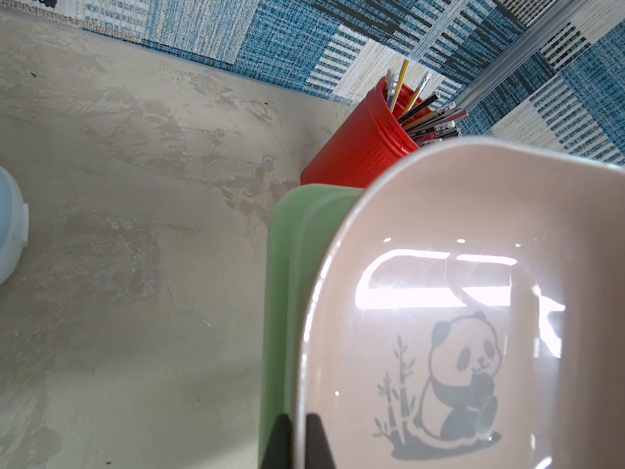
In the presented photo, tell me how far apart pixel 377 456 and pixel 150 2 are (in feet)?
1.608

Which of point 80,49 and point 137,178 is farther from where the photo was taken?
point 80,49

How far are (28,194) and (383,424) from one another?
297 mm

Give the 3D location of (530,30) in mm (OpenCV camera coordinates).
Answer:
(445, -390, 713)

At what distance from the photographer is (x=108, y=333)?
24.3 cm

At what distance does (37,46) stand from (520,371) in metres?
0.464

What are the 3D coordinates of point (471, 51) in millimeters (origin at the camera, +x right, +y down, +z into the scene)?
(325, -352, 712)

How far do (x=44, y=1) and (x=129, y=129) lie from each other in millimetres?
109

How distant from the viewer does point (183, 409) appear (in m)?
0.247

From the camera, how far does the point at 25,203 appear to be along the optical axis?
23.5 centimetres

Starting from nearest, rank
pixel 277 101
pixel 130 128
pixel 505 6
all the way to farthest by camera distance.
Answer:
pixel 130 128
pixel 277 101
pixel 505 6

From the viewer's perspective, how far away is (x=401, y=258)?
13.1 centimetres

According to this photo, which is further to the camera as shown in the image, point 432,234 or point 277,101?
point 277,101

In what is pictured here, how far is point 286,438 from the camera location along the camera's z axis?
8.1 centimetres

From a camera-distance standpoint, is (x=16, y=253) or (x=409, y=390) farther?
(x=16, y=253)

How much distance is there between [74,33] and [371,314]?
17.06 inches

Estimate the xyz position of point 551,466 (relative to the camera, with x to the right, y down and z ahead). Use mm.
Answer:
(103, 94, 148)

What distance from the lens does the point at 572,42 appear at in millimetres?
684

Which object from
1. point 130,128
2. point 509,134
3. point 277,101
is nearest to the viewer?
point 130,128

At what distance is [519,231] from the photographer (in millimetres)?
138

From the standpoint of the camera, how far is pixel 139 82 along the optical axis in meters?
0.380

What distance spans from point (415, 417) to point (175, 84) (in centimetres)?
42.2

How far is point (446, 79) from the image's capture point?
757mm
